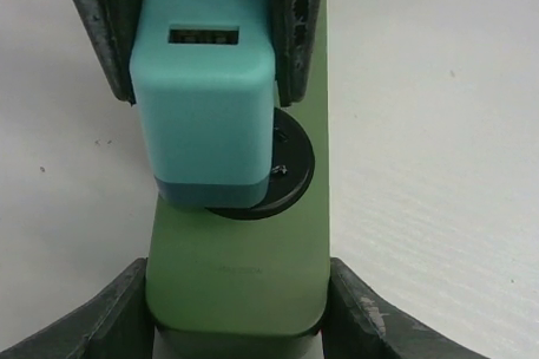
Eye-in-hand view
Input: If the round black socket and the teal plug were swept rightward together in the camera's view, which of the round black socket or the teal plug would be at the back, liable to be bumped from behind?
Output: the teal plug
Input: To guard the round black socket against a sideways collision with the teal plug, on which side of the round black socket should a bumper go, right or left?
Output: left
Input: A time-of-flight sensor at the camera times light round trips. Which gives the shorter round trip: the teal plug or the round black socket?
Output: the teal plug
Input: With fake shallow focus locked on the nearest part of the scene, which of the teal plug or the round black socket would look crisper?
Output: the teal plug
